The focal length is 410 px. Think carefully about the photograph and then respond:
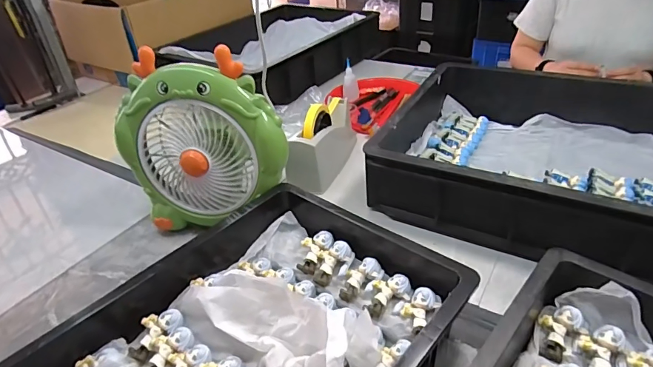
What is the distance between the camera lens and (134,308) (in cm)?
49.3

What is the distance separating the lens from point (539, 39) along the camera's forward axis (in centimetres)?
113.1

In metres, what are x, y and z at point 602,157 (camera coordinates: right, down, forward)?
(0.490, -0.045, 0.736)

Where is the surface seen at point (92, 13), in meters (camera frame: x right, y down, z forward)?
(-0.771, -0.561, 1.365)

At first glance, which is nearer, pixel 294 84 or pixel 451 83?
pixel 451 83

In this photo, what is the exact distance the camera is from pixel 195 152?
0.58 meters

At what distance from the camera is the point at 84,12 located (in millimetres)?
1346

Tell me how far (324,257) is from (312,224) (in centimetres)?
8.1

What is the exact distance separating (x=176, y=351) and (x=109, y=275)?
0.25 meters

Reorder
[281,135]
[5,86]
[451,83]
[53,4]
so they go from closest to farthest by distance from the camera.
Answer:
[281,135]
[451,83]
[53,4]
[5,86]

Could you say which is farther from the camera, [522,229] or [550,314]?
[522,229]

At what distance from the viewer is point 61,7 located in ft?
4.18

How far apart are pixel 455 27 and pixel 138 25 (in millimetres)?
1781

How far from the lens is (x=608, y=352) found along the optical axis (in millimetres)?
409

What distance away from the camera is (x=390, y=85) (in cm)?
106.0

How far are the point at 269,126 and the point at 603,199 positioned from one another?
41.8 cm

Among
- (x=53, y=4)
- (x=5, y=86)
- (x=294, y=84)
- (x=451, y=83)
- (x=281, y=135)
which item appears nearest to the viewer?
(x=281, y=135)

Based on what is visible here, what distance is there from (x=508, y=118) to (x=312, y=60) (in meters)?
0.51

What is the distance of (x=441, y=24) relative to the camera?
232.0 cm

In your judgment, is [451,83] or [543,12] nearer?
[451,83]

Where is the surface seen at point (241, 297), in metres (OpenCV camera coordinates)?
(-0.092, 0.124, 0.451)

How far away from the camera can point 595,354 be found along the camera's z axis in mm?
418

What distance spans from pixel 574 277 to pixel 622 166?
388 millimetres
